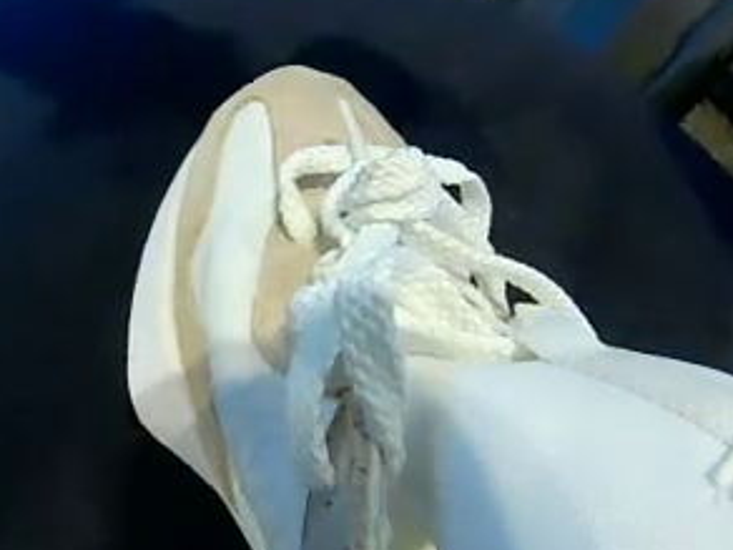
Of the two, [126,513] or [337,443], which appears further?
[126,513]

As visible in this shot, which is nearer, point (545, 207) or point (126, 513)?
point (126, 513)

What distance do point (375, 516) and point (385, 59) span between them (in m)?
0.327

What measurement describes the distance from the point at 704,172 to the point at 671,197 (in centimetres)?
7.0

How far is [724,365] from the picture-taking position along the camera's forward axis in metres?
0.287

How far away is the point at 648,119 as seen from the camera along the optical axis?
0.382m

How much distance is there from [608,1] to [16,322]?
0.734m

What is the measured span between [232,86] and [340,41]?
84mm

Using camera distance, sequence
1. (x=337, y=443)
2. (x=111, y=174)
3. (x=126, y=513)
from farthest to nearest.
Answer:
(x=111, y=174) > (x=126, y=513) > (x=337, y=443)

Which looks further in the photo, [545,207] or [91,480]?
[545,207]

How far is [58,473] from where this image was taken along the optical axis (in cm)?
18.9

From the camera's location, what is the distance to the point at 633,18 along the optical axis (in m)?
0.592

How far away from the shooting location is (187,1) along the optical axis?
341 millimetres

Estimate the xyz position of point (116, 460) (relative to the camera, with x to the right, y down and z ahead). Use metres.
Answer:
(-0.106, 0.074, 0.196)

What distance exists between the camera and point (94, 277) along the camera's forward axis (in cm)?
23.2

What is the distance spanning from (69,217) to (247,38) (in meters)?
0.168

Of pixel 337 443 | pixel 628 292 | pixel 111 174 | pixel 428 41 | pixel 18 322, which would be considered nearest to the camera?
pixel 337 443

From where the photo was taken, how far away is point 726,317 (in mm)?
306

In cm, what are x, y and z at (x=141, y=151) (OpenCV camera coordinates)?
(-12.0, -7.4, 27.1)

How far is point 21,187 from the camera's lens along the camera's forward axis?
25.0 centimetres

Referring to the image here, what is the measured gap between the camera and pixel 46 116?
0.275 meters

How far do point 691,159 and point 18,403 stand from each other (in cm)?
48.4

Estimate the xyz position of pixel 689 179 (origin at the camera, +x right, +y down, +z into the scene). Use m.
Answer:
(0.250, -0.091, 0.360)
